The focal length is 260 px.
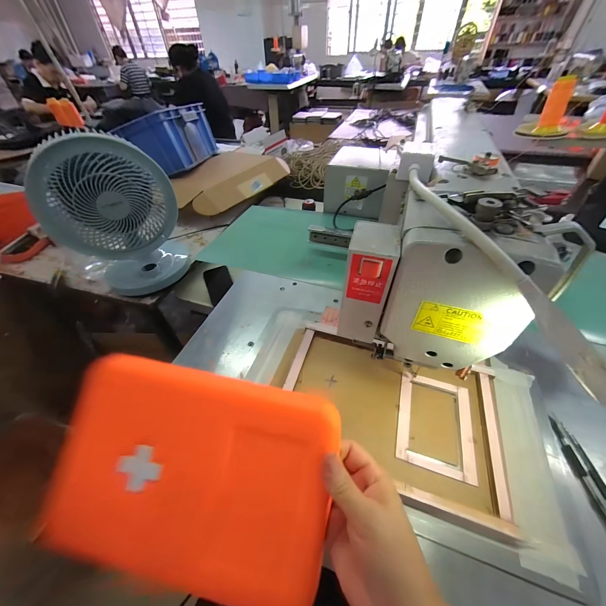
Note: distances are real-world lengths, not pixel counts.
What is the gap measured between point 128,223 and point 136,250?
7.9 centimetres

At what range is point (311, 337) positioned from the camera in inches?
17.42

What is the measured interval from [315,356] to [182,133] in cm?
89.4

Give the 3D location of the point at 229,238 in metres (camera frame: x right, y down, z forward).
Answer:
(-0.220, -0.194, 0.768)

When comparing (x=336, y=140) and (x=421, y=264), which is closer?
(x=421, y=264)

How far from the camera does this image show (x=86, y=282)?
654mm

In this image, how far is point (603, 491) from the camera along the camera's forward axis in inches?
11.42

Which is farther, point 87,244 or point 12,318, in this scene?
point 12,318

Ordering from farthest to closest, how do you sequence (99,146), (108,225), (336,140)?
(336,140)
(108,225)
(99,146)

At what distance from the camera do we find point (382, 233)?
0.769 ft

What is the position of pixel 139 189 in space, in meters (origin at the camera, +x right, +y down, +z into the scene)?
(-0.316, -0.220, 0.497)

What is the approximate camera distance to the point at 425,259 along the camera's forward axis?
0.687ft

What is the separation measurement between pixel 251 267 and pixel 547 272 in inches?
28.46

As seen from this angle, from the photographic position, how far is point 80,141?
0.410 metres

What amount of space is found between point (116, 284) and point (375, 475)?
25.80 inches

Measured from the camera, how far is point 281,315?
0.487 metres

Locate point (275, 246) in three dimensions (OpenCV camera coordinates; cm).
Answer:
(-8.9, -18.5, 83.7)

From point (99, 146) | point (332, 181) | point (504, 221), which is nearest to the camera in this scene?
point (504, 221)

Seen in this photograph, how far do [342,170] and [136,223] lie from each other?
1.671 ft

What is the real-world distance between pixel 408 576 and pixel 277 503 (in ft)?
0.344

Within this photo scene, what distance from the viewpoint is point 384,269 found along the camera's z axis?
0.225 m

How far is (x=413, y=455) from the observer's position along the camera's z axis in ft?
1.055
